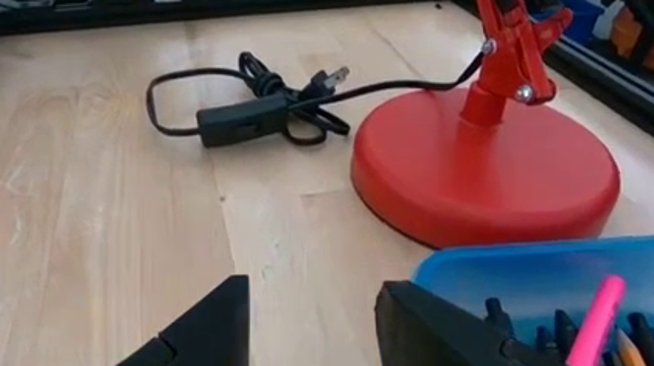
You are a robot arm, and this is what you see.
Prompt: Do you disagree or agree: the gripper isn't to the left of the pink pen at <598, 306> in the wrist camera image.
Response: disagree

Prompt: If the gripper swept sideways toward the pink pen at <598, 306>, which of its sides, right or left, would the gripper reach first, as seen from the camera?
Response: left

